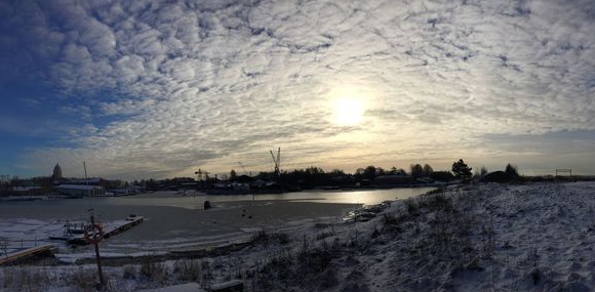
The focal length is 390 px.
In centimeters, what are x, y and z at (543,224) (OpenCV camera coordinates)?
(772, 248, 1234)

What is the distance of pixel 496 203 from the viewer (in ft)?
59.6

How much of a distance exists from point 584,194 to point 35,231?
4805cm

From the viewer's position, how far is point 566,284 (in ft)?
23.6

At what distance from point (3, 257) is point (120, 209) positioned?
59358 mm

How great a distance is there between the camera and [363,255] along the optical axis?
1266 centimetres

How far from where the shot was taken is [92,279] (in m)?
11.2

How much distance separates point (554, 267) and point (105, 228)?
42.0 meters

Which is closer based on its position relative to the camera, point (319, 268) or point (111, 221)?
point (319, 268)

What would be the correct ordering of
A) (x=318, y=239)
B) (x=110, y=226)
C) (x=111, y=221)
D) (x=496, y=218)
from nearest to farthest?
(x=496, y=218)
(x=318, y=239)
(x=110, y=226)
(x=111, y=221)

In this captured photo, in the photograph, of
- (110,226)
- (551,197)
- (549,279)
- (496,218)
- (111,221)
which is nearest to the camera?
(549,279)

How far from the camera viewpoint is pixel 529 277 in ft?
25.9

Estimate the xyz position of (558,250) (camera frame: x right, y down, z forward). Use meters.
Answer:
(6.25, 2.51, 9.40)

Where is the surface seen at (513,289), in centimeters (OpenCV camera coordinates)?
(419, 279, 763)

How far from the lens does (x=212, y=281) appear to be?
11.5 metres

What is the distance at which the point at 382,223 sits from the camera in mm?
20007

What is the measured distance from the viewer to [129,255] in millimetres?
26434

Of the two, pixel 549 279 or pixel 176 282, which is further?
pixel 176 282

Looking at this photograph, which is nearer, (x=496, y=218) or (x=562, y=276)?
(x=562, y=276)

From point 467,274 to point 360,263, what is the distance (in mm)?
3438

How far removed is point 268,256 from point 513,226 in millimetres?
9451

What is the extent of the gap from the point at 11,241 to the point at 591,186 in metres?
44.0

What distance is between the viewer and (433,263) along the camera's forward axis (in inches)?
385
